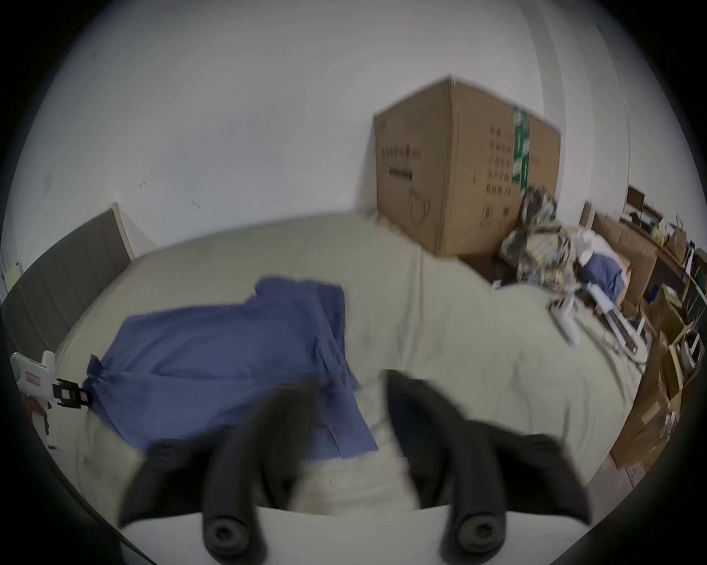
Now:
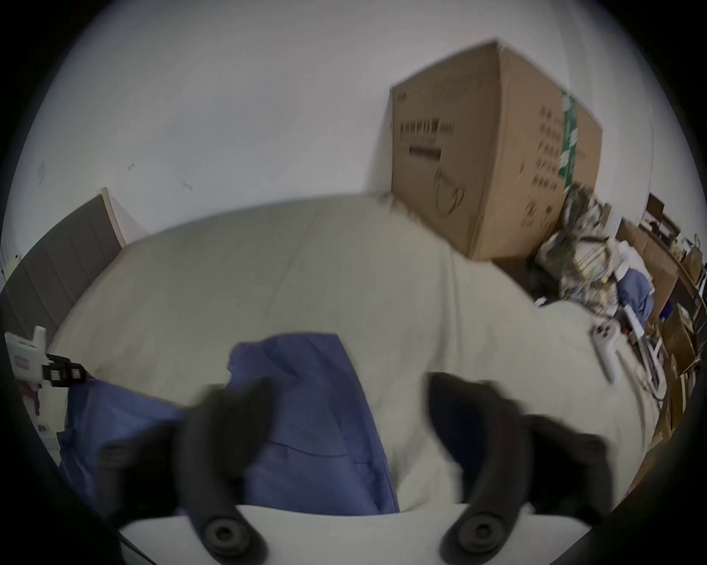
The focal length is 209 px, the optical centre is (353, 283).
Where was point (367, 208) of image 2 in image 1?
[356, 222]
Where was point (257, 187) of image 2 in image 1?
[260, 206]
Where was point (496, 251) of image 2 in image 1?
[459, 248]
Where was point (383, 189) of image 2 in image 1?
[370, 206]
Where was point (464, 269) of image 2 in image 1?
[431, 265]
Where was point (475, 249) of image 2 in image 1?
[441, 249]
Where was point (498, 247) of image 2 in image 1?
[460, 245]
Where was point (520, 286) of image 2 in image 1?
[480, 275]
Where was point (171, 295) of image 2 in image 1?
[196, 292]
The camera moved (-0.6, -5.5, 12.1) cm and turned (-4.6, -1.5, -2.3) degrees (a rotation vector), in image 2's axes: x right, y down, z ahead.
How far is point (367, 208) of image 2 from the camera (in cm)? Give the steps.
In image 1: (356, 222)
Lens distortion: small
Corrected for the turn = (356, 222) rotated by (4.6, 1.5, 2.3) degrees = (364, 204)
Parallax in y = 204 - 208 = -4 px, too small to triangulate
Depth by eye ≈ 69.2 cm
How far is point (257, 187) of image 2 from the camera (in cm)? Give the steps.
In image 1: (260, 206)
Lens distortion: too large to triangulate
Depth by eye ≈ 77.9 cm
